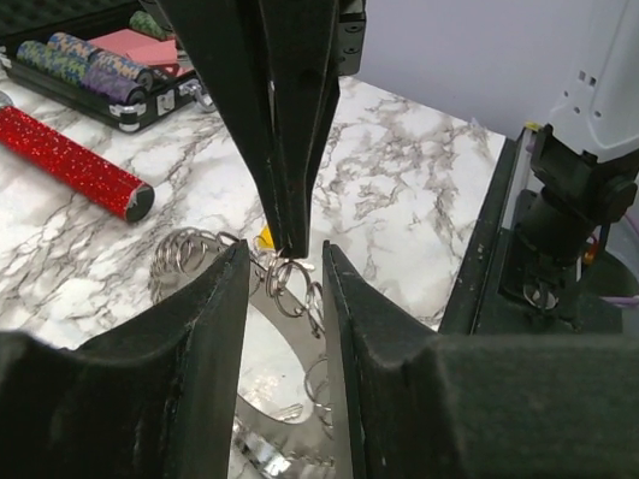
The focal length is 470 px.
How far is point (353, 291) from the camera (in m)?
0.10
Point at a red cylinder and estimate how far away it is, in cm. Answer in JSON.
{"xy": [52, 155], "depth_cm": 43.8}
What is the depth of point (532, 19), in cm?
66.7
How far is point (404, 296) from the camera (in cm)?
42.3
